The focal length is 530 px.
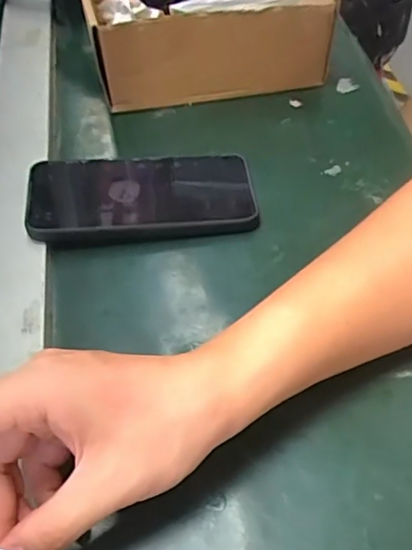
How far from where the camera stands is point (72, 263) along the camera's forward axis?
1.247 feet

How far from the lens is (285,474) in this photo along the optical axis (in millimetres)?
268

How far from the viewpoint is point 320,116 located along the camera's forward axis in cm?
48.7

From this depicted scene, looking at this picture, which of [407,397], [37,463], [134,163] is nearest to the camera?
[37,463]

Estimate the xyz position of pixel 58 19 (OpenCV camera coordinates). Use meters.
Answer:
(-0.148, -0.252, 0.590)

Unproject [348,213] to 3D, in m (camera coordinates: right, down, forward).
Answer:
(0.106, -0.044, 0.405)

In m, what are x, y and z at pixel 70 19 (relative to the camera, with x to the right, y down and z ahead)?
(-0.138, -0.257, 0.601)

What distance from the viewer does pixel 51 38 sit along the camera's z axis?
0.546 metres

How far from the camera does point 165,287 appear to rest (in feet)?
1.189

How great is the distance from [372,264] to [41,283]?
8.19 inches

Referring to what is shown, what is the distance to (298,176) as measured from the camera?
1.436ft

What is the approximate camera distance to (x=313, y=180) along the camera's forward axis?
17.12 inches

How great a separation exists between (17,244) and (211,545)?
0.807 feet

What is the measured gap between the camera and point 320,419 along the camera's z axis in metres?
0.292

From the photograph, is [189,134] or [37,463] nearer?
[37,463]

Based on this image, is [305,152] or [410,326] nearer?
[410,326]

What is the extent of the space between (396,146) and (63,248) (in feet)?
0.902

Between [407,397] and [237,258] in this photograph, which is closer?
[407,397]

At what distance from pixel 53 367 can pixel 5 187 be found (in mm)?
245

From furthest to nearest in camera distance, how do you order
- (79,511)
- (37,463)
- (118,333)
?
1. (118,333)
2. (37,463)
3. (79,511)

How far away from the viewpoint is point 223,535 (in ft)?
0.806

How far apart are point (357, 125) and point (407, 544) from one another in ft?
1.135

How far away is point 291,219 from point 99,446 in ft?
0.814
